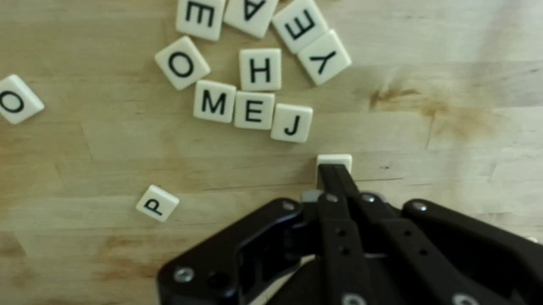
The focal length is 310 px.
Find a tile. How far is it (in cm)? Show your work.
Position in the image: (180, 59)
Endpoints: (170, 45), (194, 81)
Span in pixels = sqrt((194 - 170)**2 + (81 - 45)**2) = 43 px
True span ~ 1.9 cm
Depth = focal length * true span / span in pixels = 310 * 1.9 / 43 = 13.7 cm
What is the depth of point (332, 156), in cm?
17.0
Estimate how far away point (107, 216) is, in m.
0.188
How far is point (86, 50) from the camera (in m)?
0.141
